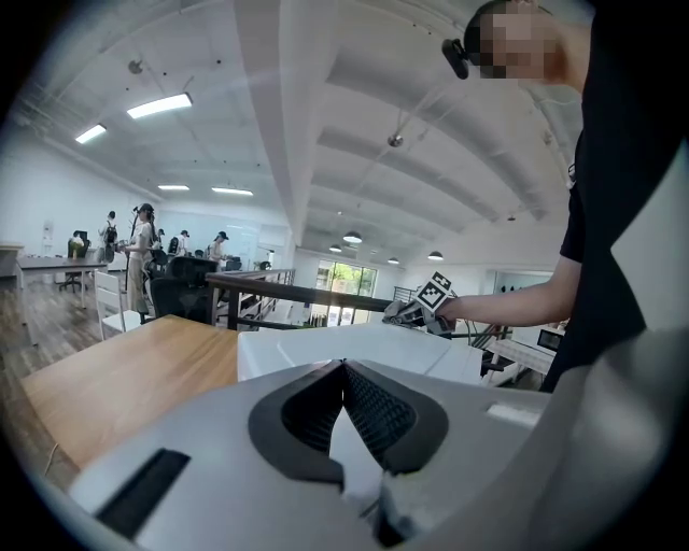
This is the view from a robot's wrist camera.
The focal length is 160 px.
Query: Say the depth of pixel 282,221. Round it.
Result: Roughly 4.8 m from the viewpoint.
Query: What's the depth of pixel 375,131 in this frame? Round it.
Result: Estimated at 2.3 m.
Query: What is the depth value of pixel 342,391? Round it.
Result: 0.1 m or so.
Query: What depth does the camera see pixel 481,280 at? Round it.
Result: Estimated at 4.4 m.
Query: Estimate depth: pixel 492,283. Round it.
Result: Estimated at 4.2 m.
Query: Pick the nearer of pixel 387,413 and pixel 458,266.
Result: The nearer one is pixel 387,413.
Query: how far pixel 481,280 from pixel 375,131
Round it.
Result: 5.3 m
